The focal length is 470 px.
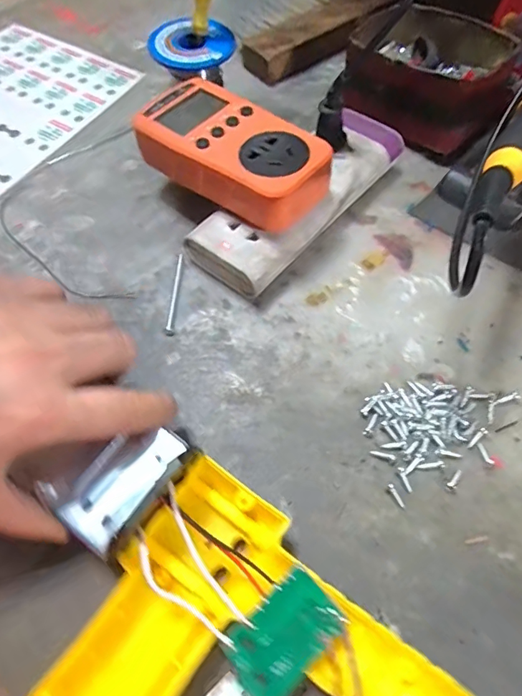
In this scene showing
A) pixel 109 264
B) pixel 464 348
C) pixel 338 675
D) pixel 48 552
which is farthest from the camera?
pixel 109 264

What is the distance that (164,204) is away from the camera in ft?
1.15

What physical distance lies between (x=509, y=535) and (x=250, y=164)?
24.8cm

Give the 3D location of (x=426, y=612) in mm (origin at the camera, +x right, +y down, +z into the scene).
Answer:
(78, 125, 221)

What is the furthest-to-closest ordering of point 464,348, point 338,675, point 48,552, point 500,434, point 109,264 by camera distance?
1. point 109,264
2. point 464,348
3. point 500,434
4. point 48,552
5. point 338,675

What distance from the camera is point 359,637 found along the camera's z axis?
203mm

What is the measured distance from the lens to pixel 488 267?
318 millimetres

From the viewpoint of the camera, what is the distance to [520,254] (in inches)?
12.74

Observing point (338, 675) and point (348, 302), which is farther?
point (348, 302)

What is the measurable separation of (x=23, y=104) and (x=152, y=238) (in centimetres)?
20.0

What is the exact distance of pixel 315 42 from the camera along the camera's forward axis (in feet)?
1.38

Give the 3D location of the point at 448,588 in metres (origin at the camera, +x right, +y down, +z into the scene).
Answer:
(0.091, 0.116, 0.225)

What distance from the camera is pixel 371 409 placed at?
266 millimetres

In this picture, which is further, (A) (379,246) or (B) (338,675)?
(A) (379,246)

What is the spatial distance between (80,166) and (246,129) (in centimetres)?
15.2

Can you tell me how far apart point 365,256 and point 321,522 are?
181 millimetres

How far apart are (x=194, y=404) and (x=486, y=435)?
0.544 ft

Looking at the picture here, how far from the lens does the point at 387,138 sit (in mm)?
345

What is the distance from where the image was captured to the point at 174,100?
0.31 metres

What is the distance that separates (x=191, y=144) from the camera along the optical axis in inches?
11.37

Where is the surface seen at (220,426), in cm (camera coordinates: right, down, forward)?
(-2.3, 4.4, 26.4)

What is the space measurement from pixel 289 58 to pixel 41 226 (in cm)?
26.1

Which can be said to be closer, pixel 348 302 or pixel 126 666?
pixel 126 666
